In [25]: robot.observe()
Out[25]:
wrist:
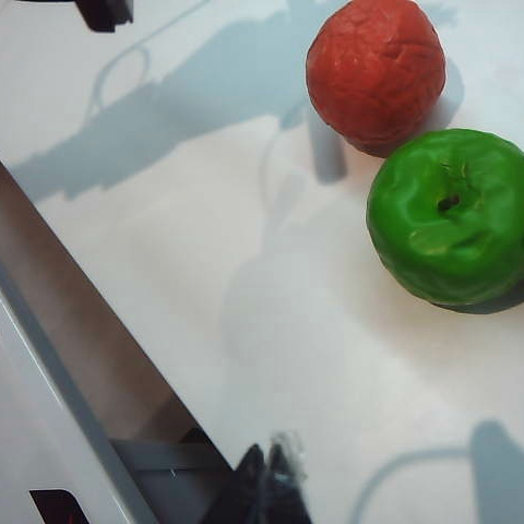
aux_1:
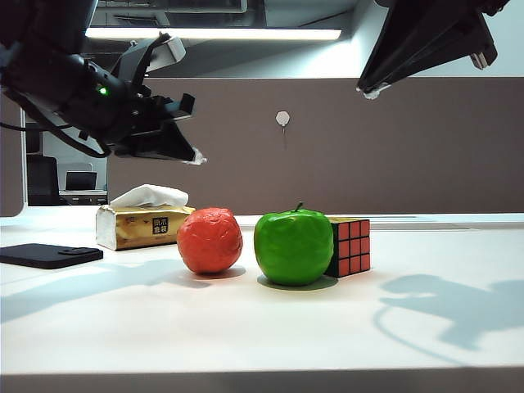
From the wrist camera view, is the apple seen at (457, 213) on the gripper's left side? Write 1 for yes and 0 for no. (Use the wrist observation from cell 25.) 0
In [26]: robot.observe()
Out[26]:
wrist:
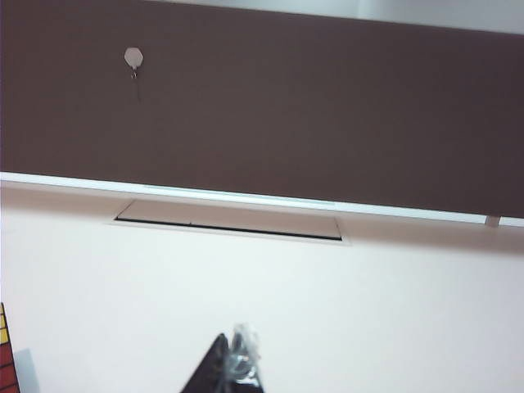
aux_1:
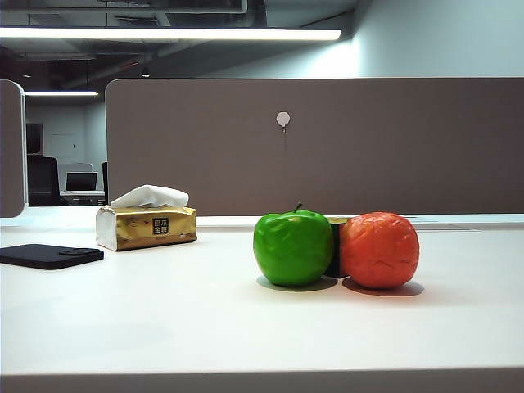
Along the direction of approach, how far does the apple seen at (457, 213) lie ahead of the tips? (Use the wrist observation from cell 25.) Approx. 121 mm.
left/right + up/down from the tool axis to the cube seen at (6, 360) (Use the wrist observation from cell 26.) Approximately 180 mm to the left and 158 mm down.
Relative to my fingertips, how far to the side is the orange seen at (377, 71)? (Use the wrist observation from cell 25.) Best guess: 35 mm to the right.
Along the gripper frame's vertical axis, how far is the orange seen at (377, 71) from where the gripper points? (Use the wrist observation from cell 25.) Go 34 mm up.
